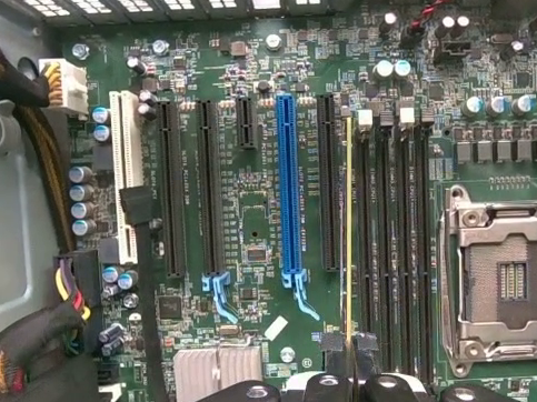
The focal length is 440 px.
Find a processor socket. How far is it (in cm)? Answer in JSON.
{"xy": [509, 280], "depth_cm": 23.2}
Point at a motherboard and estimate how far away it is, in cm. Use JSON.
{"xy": [248, 273], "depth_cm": 23.3}
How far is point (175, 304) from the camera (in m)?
0.233
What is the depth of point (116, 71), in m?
0.227
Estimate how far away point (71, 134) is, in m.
0.229
